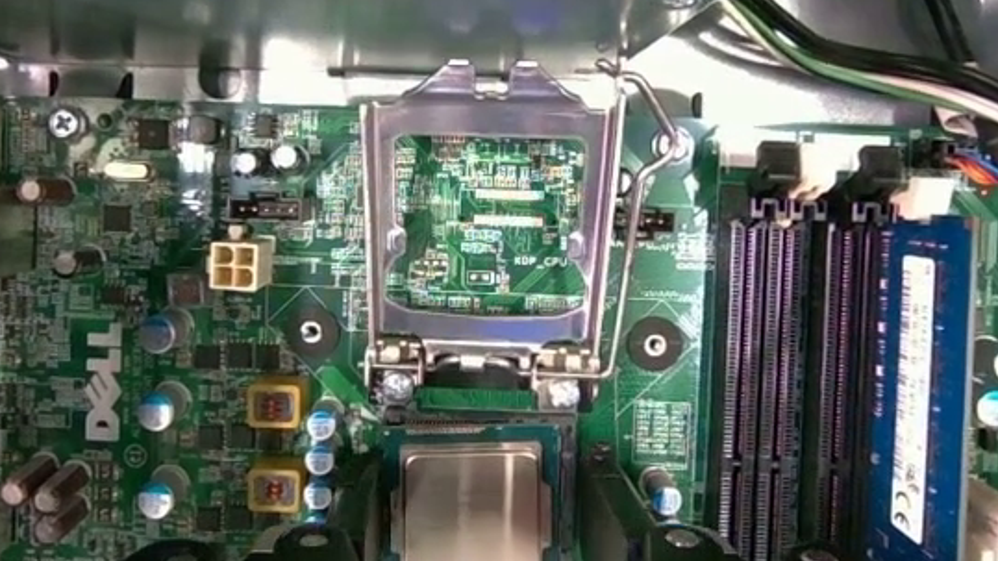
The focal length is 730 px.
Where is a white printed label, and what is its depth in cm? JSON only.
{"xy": [913, 400], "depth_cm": 13.8}
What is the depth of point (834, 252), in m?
0.151
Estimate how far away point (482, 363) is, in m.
0.155
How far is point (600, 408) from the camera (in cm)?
16.0
